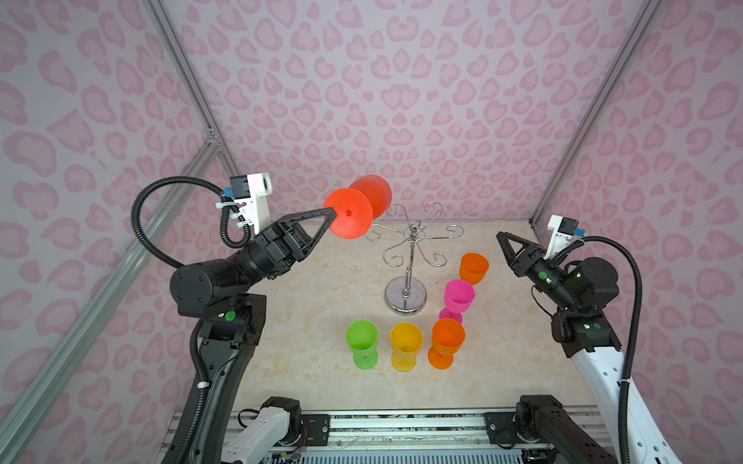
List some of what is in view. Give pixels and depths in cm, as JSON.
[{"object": "pink wine glass", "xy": [459, 295], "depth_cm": 87.6}]
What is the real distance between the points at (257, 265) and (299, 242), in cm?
6.7
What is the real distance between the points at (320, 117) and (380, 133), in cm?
20.3
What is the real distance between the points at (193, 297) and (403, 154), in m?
0.840
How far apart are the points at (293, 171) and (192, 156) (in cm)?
31.9
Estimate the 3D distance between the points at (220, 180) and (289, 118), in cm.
33.5
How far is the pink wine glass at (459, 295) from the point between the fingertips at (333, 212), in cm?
57.8
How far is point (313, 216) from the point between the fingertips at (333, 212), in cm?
3.0
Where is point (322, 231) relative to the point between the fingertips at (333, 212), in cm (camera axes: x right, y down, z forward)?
-1.6, 2.8, -0.1
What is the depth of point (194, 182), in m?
0.418
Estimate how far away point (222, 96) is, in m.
0.870
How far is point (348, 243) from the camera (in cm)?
115.9
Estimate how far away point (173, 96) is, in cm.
77.9
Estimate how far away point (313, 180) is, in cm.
110.0
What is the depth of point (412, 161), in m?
1.049
